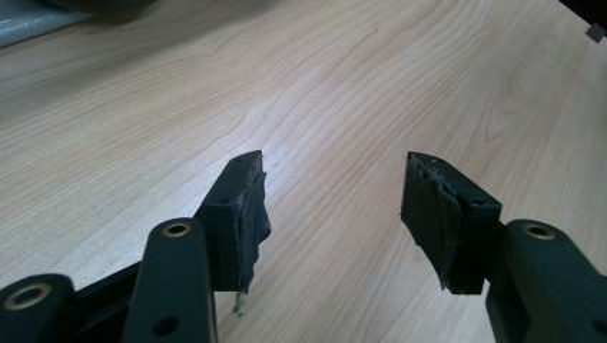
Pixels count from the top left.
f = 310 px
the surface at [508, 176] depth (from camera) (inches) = 9.1
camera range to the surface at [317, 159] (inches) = 7.3
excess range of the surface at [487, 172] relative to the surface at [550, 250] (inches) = 6.5
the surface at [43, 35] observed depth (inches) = 6.6
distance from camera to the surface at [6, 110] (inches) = 5.7
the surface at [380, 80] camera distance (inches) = 9.3
